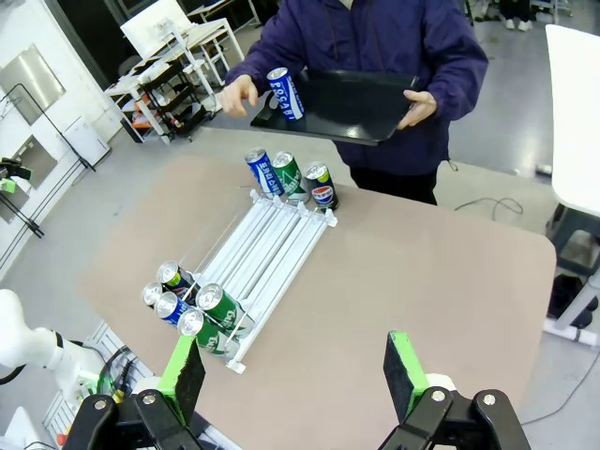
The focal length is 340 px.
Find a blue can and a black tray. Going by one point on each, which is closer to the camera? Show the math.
Blue can: pixel (257, 158), depth ≈ 75.9 cm
Black tray: pixel (351, 107), depth ≈ 66.6 cm
Comparison: 66.6 < 75.9
Closer: black tray
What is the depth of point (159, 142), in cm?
311.0
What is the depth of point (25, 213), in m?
3.017
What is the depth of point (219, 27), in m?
2.881
